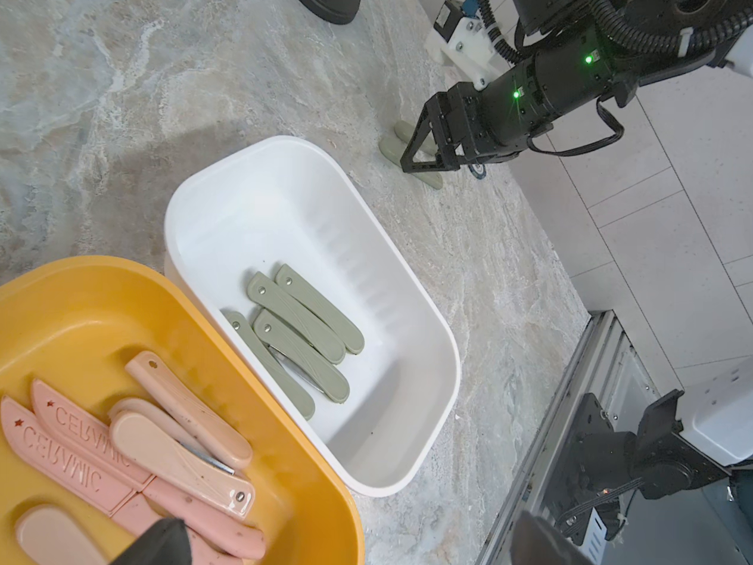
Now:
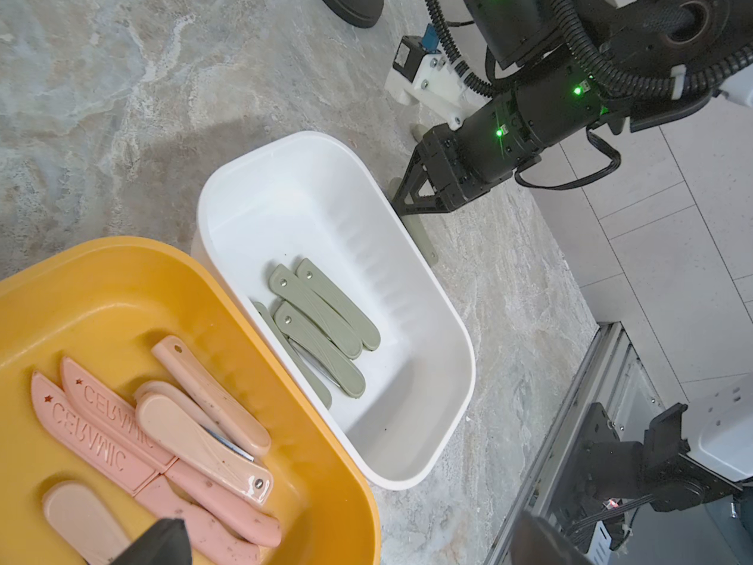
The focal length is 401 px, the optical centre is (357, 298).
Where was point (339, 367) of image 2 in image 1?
[322, 373]
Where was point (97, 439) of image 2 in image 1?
[71, 461]
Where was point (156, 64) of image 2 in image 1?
[123, 72]
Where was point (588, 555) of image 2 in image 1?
[583, 548]
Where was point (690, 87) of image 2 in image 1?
moved
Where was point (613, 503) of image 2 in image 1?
[605, 492]
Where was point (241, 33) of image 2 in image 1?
[212, 36]
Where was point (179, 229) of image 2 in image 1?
[152, 241]
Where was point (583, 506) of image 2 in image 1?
[576, 498]
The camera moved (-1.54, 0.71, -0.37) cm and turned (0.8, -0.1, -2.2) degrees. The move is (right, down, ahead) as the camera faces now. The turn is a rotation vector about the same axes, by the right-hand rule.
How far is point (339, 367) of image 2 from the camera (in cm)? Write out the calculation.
Match in image 1: (322, 373)
Lens distortion: small
Corrected for the turn = (322, 373) rotated by (-0.8, 0.1, 2.2) degrees = (320, 377)
Shift in x = 320 - 339 = -19 px
Pixels from centre = 320 - 357 = -37 px
Depth = (focal length * move right - pixels from centre * move ahead) / shift = (401 * (-1.54) - (-37) * (-0.37)) / (-19) = (-617.54 - 13.69) / (-19) = -631.23 / (-19) = 33.2 cm
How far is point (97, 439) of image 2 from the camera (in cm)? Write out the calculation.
Match in image 1: (71, 461)
Lens distortion: small, but non-square pixels can throw off triangulation
Depth by eye ~ 22.2 cm
